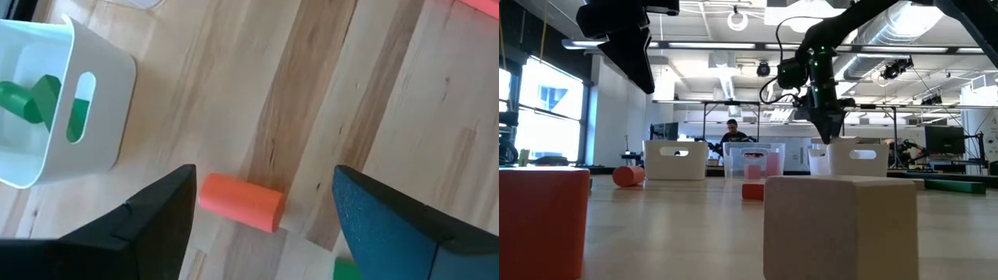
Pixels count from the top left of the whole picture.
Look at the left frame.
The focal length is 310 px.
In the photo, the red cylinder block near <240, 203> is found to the left of the gripper.
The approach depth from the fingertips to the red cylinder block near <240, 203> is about 3.8 in.
